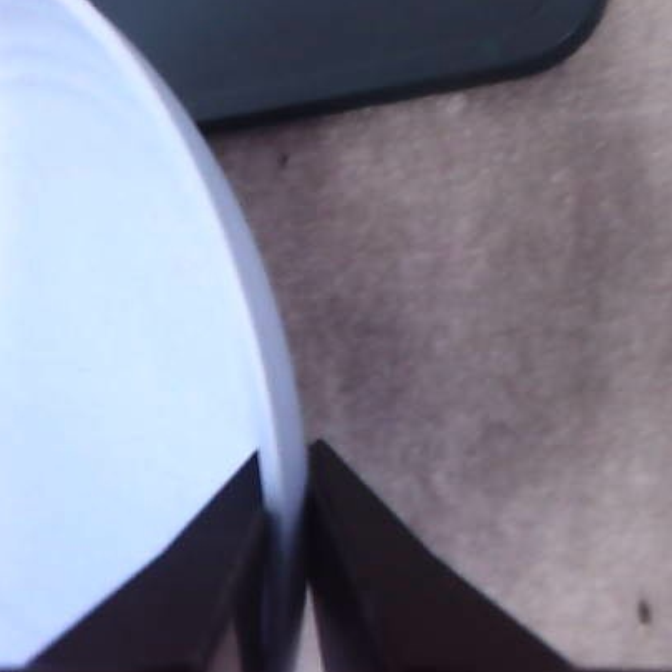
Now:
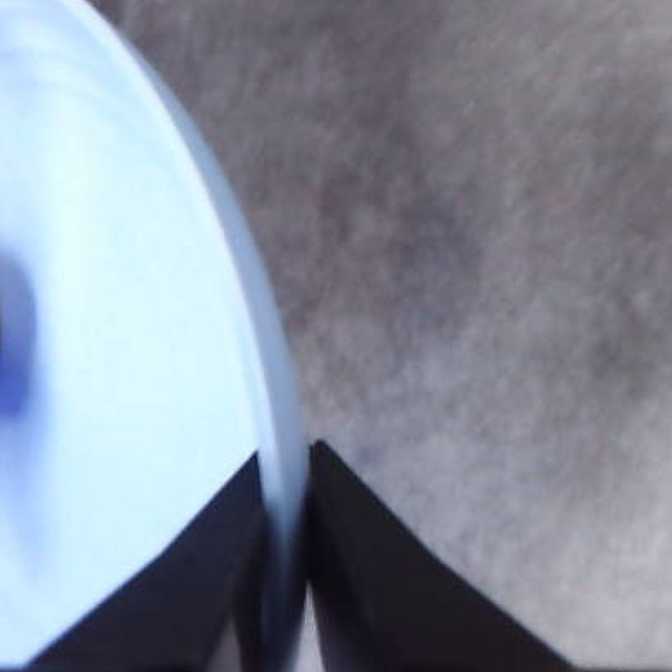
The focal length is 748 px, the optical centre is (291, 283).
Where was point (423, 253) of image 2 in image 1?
hidden
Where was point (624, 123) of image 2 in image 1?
[409, 330]
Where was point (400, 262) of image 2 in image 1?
hidden
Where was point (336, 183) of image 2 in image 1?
hidden
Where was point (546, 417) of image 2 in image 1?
hidden
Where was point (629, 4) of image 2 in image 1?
[403, 235]
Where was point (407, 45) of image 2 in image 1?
hidden
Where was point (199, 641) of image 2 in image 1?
on the gripper
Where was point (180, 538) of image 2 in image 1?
on the gripper
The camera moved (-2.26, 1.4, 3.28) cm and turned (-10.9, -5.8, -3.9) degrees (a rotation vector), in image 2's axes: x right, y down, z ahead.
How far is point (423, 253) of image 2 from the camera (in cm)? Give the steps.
Match in image 1: hidden, so can't triangulate
Estimated depth: about 20.7 cm
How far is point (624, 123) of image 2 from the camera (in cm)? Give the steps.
Match in image 1: (409, 330)
Lens distortion: small
Without the rotation = (409, 330) rotated by (10.9, 5.8, 3.9) degrees = (490, 197)
Parallax in x = 490 - 624 = -134 px
Pixels from centre = 490 - 291 = 199 px
Depth = (focal length * move right - pixels from centre * move ahead) / parallax = (748 * (-2.26) - 199 * 3.28) / (-134) = (-1690.48 - 652.72) / (-134) = -2343.2 / (-134) = 17.5 cm
